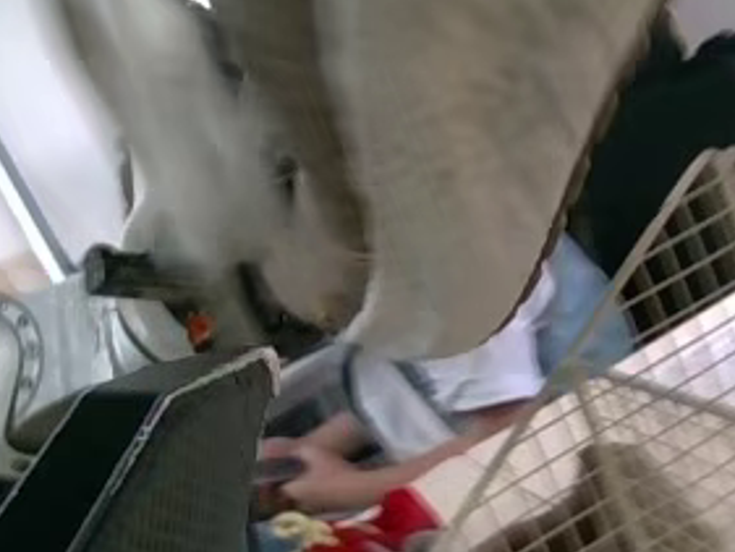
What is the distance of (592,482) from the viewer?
0.410m

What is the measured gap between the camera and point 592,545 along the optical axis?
0.398 metres

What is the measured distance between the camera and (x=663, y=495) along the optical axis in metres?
0.393

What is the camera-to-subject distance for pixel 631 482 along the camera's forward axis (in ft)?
1.303

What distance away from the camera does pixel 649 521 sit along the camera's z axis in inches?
15.55

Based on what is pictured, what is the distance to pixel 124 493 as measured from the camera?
0.073 m

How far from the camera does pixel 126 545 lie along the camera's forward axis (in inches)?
2.86

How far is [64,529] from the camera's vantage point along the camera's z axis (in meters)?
0.070

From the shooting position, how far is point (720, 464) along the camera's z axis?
38.6cm
